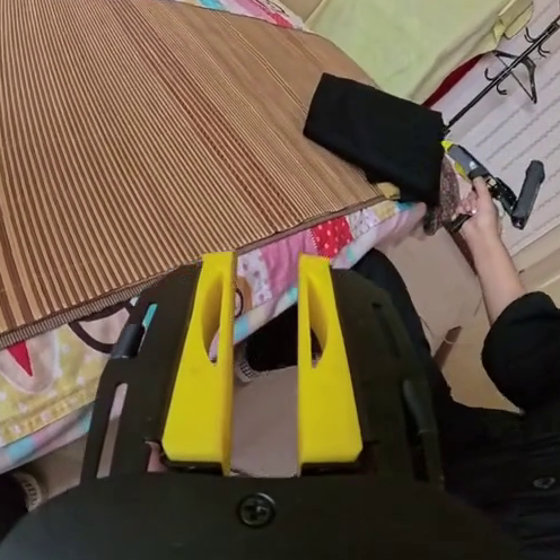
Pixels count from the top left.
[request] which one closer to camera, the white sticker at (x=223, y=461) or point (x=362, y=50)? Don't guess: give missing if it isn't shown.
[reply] missing
